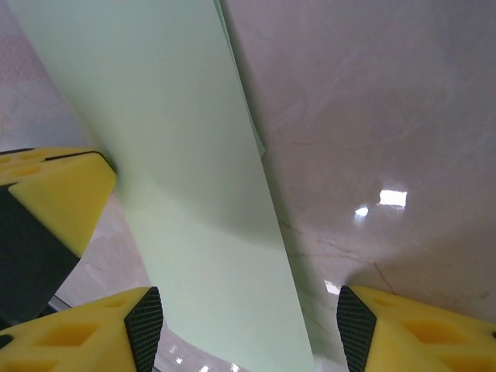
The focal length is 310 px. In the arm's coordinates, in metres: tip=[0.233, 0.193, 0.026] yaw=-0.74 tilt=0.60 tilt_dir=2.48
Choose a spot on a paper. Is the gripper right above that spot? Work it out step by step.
Paper: pixel (178, 155)
Going straight down, the gripper lands at: (277, 267)
Error right in the picture ~ -0.041 m
Error up in the picture ~ 0.033 m
Picture right, in the arm's axes = (cos(yaw), sin(yaw)) = (cos(-0.74), sin(-0.74)) = (0.738, -0.674)
Picture up, in the arm's axes = (-sin(yaw), cos(yaw)) = (0.674, 0.738)
Move = error right * picture right + error up * picture up = -0.041 * (0.738, -0.674) + 0.033 * (0.674, 0.738) = (-0.008, 0.052) m
Target = tip + move = (0.233, 0.193) + (-0.008, 0.052) = (0.225, 0.245) m
Distance to move = sqrt((-0.008)**2 + 0.052**2) = 0.053 m
Lined up (within 0.02 m)? 0.053 >= 0.02, so no
